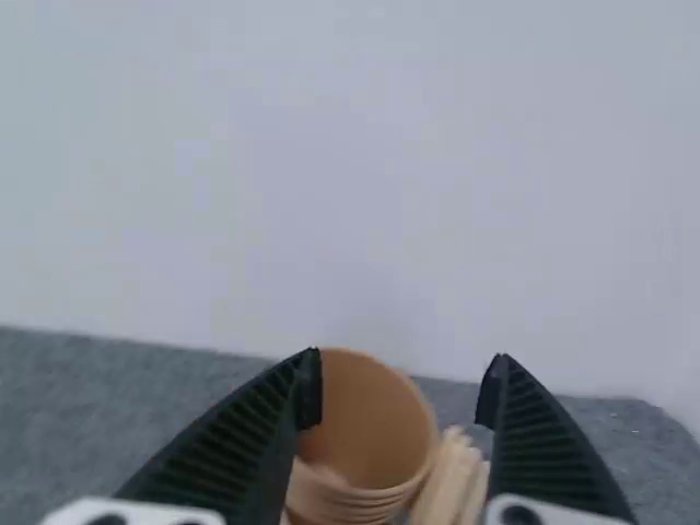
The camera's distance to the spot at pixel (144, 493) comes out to three inches.
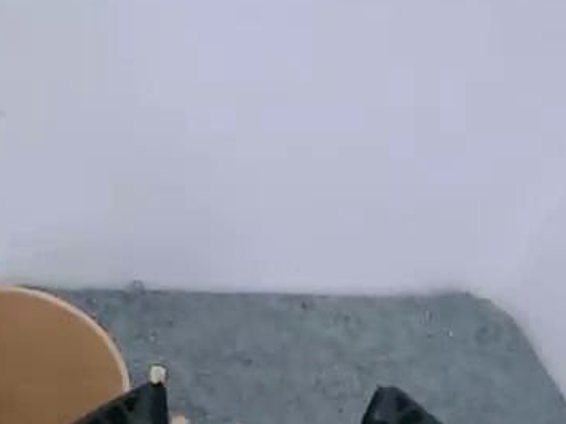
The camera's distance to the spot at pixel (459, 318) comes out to twenty-four inches.
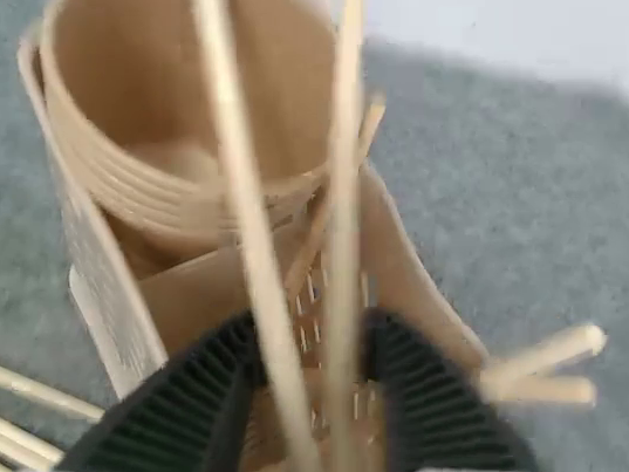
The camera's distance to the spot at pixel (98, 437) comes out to three inches.
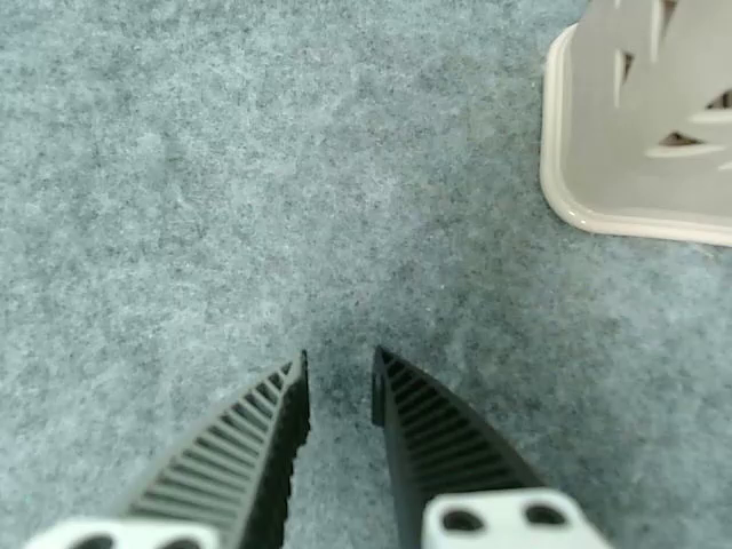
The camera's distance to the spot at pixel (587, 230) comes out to six inches.
